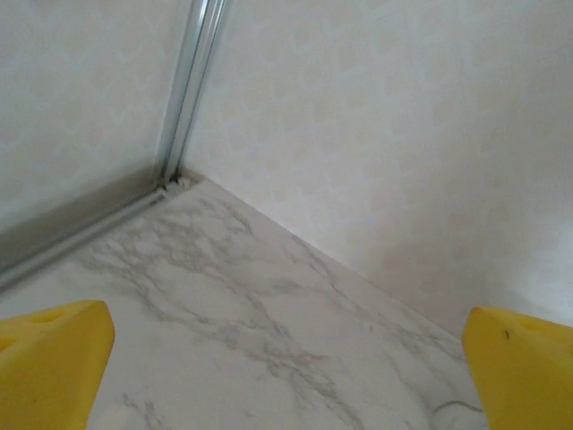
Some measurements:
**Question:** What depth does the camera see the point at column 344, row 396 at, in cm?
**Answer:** 37.4 centimetres.

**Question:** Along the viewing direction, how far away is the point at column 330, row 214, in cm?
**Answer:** About 51.9 centimetres.

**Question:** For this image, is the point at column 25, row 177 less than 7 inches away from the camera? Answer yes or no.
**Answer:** No.

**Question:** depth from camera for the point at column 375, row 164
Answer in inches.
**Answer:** Around 18.1 inches.

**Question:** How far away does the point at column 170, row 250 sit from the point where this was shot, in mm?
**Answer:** It's about 434 millimetres away.

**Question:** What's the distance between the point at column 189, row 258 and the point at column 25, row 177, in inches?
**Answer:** Close to 7.6 inches.

